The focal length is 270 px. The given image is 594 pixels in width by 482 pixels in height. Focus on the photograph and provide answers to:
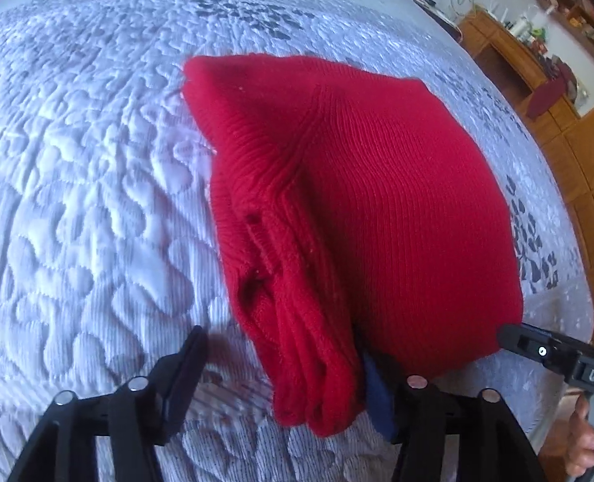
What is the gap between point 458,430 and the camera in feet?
0.193

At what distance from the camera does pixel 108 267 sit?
4.17 inches

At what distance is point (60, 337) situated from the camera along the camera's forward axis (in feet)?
0.271

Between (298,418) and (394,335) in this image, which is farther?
(394,335)

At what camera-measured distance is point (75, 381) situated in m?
0.078

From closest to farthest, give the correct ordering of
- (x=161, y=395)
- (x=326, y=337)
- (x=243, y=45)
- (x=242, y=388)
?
(x=161, y=395), (x=326, y=337), (x=242, y=388), (x=243, y=45)

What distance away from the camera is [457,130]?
0.196m

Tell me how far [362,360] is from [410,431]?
39 mm

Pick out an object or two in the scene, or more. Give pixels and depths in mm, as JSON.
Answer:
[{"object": "red knit garment", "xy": [357, 206], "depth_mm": 125}, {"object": "bed", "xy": [55, 180], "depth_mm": 109}]

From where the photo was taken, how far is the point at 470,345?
0.429 feet

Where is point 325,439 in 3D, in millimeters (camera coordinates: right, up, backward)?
(16, -98, -108)

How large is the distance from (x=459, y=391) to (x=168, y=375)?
186mm

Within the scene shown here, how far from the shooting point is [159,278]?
0.376ft

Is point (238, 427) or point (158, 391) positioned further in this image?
point (238, 427)

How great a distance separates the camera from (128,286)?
0.351ft

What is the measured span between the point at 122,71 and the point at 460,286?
0.300 metres

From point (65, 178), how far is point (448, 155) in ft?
0.829

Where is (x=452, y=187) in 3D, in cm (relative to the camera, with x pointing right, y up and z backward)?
(10.2, 3.6, -15.5)
